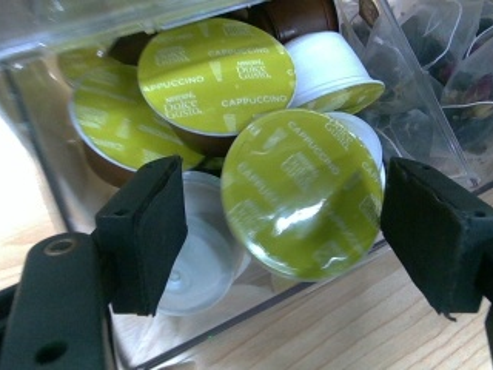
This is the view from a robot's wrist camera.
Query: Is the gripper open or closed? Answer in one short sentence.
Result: The gripper is open.
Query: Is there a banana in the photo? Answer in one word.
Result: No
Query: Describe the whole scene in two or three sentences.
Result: A clear plastic container on a light wooden surface holds several coffee capsules with green lids, in white and brown cups. Two black gripper fingers reach in on either side of a green-lidded capsule at the front. More items in clear, shiny wrapping are visible at the upper right.
Query: gripper aperture needed for the green capsule at column 299, row 191 in mm? Reply in plain English.
Result: Roughly 46mm.
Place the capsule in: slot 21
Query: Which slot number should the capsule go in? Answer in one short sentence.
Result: The capsule should go in slot 21.
